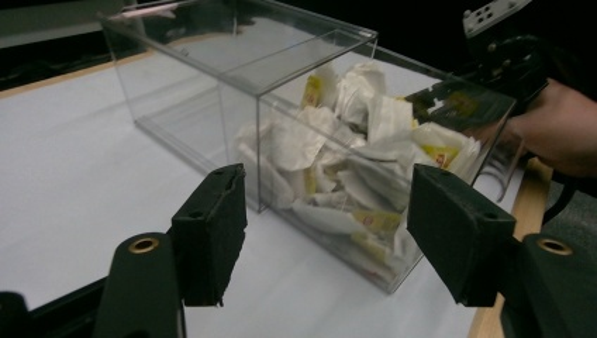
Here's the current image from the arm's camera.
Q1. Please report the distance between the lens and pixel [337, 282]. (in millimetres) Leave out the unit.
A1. 217

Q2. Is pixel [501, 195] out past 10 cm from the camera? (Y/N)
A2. Y

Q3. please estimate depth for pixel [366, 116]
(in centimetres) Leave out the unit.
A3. 24.9

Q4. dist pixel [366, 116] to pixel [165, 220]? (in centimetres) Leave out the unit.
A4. 18.3

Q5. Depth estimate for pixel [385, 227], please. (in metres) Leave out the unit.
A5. 0.192

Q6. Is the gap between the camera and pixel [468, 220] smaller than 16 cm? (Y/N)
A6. Y

